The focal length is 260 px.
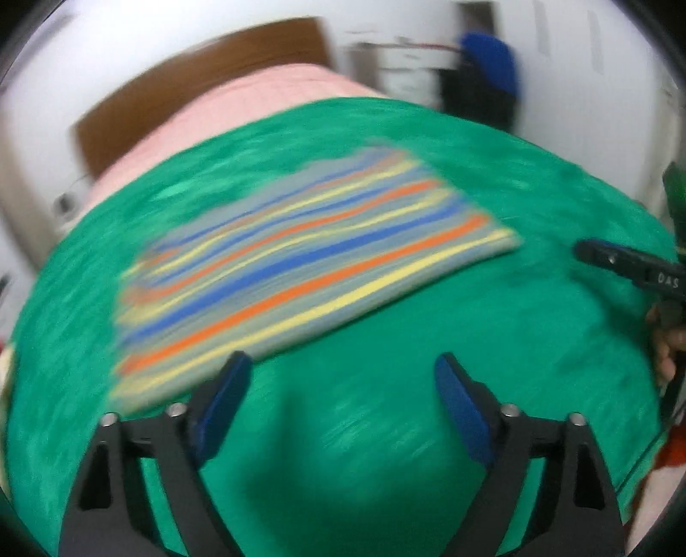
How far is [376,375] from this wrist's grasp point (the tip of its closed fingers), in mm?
42

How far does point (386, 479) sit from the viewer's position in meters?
0.11

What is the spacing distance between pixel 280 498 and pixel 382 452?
0.215 ft

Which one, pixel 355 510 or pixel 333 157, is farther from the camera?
pixel 333 157

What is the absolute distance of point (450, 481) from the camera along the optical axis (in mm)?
105

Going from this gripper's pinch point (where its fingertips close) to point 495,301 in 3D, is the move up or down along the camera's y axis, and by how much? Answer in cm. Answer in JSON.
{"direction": "up", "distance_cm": 2.2}

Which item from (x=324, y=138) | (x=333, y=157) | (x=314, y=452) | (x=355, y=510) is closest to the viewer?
(x=355, y=510)

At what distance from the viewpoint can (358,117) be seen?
55.4cm

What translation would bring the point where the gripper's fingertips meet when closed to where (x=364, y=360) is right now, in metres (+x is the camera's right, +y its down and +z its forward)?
(0.016, 0.014, 0.036)

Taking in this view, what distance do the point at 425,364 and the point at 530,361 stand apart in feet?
0.25

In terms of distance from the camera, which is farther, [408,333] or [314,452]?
[408,333]

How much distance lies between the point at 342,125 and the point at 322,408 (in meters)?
0.58

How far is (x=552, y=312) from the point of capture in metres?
0.16

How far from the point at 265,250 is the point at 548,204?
1.116 ft

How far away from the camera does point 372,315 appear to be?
0.19 m

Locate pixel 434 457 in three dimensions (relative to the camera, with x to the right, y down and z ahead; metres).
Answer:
(0.052, 0.095, 0.117)

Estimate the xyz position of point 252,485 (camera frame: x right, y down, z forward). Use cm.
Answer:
(-5.2, 12.0, 11.8)

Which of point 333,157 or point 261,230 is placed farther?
point 333,157

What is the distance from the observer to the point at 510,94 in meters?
1.27

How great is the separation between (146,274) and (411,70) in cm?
175.2

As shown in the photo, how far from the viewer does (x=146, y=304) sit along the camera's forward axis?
0.23 m

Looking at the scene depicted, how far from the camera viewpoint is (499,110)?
1.37 m

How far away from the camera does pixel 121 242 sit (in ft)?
1.22

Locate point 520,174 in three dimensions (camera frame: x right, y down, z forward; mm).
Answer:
(258, -159, 291)

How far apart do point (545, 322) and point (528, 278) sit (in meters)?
0.04

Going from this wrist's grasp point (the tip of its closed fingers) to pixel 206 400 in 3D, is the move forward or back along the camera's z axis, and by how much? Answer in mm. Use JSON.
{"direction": "back", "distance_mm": 56}

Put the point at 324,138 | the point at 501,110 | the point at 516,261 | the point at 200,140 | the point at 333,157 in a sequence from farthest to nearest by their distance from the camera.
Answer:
the point at 501,110
the point at 200,140
the point at 324,138
the point at 333,157
the point at 516,261
